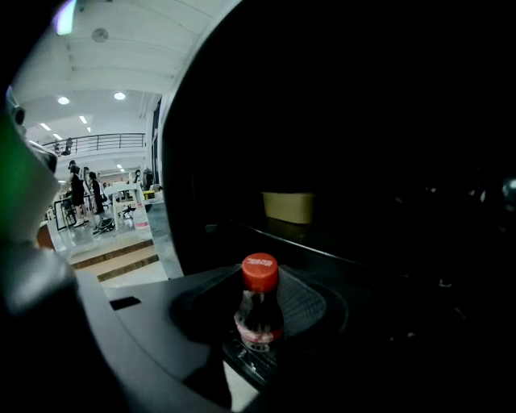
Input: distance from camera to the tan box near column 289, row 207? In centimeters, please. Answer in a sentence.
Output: The tan box near column 289, row 207 lies at roughly 18.2 centimeters from the camera.
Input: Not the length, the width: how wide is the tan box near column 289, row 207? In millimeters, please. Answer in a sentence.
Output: The estimated width of the tan box near column 289, row 207 is 46 millimeters.
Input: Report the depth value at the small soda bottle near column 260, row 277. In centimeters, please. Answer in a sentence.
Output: From the viewpoint of this photo, the small soda bottle near column 260, row 277 is 9.0 centimeters away.
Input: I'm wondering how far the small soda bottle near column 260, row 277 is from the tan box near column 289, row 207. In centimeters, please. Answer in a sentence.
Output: The real-world distance between the tan box near column 289, row 207 and the small soda bottle near column 260, row 277 is approximately 11.6 centimeters.
